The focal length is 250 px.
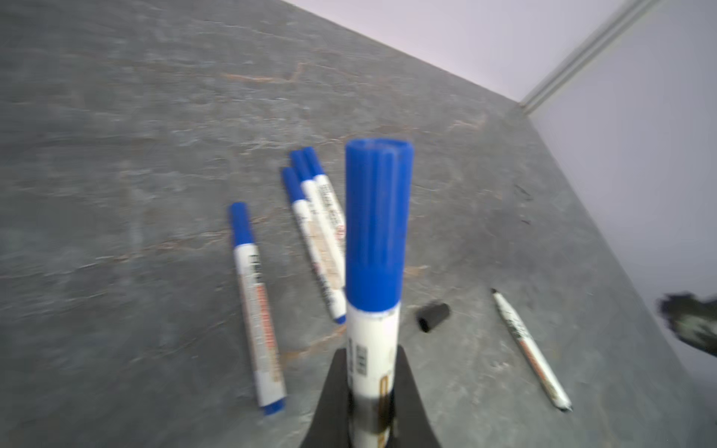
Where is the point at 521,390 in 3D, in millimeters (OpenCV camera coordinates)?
(157, 159, 252)

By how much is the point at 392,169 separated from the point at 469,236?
0.309 meters

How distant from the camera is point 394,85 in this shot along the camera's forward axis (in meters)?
0.414

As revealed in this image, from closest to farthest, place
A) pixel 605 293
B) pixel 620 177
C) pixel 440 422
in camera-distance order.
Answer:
pixel 440 422
pixel 605 293
pixel 620 177

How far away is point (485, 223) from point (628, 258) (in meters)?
0.390

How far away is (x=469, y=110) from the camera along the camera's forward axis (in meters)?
0.505

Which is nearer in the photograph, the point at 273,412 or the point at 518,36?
the point at 273,412

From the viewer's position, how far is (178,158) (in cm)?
20.4

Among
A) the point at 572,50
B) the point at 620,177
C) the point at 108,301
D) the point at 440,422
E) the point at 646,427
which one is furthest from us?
the point at 572,50

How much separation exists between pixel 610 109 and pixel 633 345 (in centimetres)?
46.6

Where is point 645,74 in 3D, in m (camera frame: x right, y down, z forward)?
(0.581, -0.281, 0.519)

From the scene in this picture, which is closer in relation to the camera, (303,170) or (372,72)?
(303,170)

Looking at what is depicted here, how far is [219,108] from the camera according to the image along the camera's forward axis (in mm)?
243

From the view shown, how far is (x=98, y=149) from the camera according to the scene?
18.1cm

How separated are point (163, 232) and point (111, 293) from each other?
0.043 m

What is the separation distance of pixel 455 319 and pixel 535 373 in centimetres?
11.1

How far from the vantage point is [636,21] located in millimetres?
531

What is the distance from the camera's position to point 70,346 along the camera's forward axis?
0.134m

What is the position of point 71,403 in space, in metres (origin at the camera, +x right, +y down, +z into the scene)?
(-0.146, 0.086, 0.126)

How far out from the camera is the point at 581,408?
278 mm

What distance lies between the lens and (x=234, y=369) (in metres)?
0.160

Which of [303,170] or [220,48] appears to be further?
[220,48]

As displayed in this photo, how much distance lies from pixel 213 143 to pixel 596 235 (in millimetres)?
678
